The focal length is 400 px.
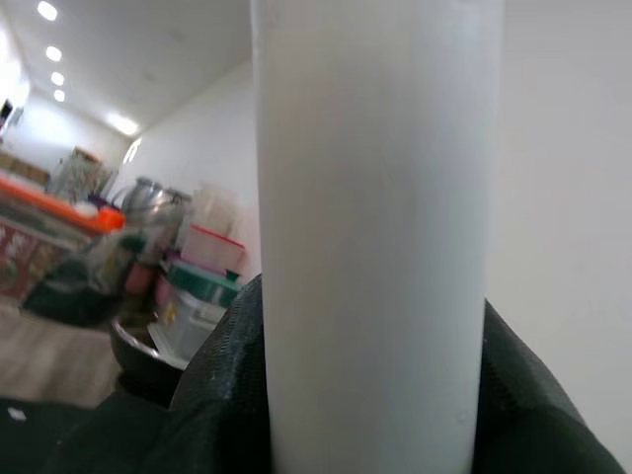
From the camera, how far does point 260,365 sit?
6.8cm

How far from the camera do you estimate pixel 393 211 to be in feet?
0.192

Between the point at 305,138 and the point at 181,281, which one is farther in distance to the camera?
the point at 181,281

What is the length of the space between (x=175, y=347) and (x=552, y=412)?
94.8 cm

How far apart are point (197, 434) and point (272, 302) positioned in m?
0.023

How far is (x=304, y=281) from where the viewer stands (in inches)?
2.49

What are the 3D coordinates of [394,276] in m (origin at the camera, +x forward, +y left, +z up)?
(0.060, -0.011, -0.006)

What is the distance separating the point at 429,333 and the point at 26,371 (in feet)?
4.232

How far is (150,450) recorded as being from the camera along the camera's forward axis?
2.48 inches

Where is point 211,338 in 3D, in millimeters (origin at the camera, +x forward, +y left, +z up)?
(76, 21, -19)

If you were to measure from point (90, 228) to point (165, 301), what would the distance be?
1.010ft

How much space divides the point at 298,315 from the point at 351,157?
26 millimetres

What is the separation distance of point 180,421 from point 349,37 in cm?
6.4

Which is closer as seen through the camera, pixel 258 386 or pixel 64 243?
pixel 258 386

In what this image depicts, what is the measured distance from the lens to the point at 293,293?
65 mm

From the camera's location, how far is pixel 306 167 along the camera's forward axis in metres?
0.060

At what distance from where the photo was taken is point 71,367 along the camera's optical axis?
1.080m

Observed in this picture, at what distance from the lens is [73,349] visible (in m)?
1.080

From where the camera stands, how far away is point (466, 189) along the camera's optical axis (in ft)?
0.205

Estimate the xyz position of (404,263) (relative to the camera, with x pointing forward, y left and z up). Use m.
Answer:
(0.060, -0.012, -0.004)

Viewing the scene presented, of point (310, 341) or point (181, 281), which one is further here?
point (181, 281)
